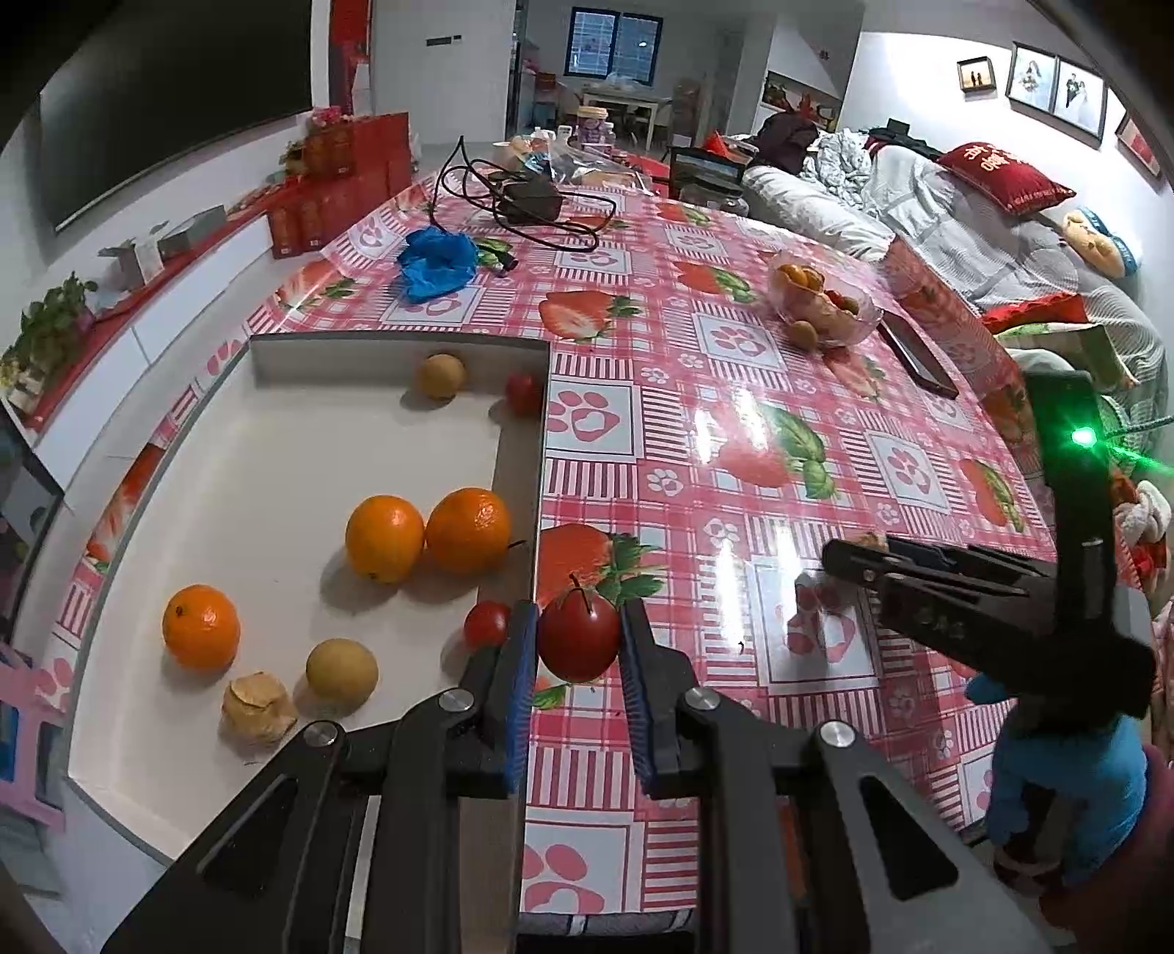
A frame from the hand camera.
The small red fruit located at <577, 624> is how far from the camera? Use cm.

10.8 cm

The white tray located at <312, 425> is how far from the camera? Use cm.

23.3 cm

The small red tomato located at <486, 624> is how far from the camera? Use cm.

16.0 cm

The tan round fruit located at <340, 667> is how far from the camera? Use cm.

13.6 cm

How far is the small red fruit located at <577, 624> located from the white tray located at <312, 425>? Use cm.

21.4 cm

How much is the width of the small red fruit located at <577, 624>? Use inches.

0.9 in

